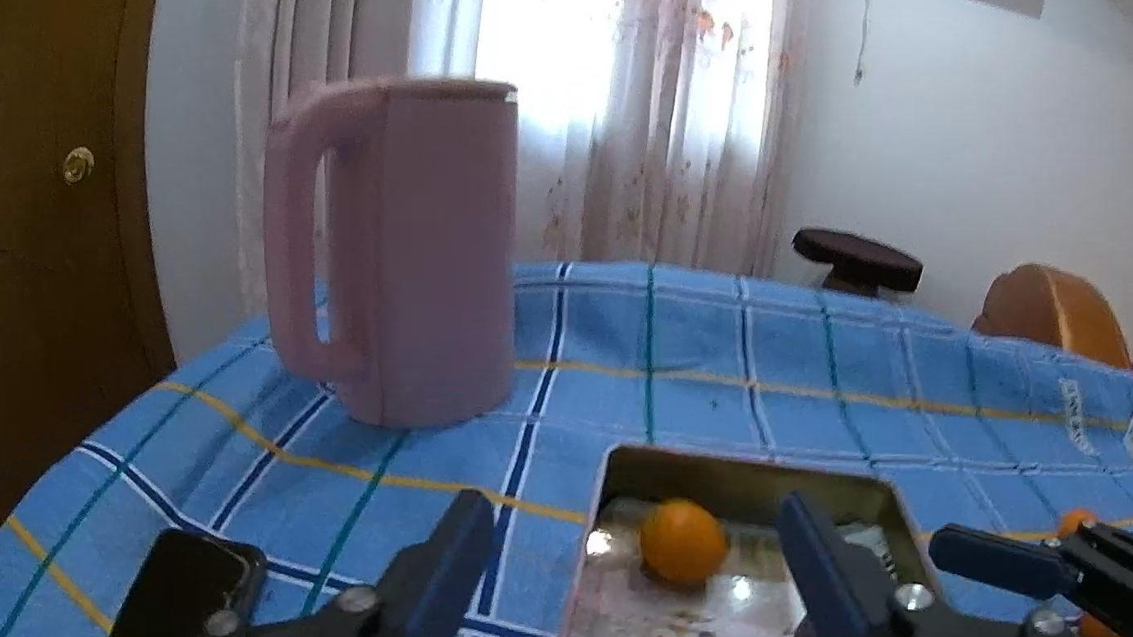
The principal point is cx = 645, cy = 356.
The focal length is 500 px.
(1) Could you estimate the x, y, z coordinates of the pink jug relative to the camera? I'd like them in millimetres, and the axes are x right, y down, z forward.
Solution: -131, -65, 254
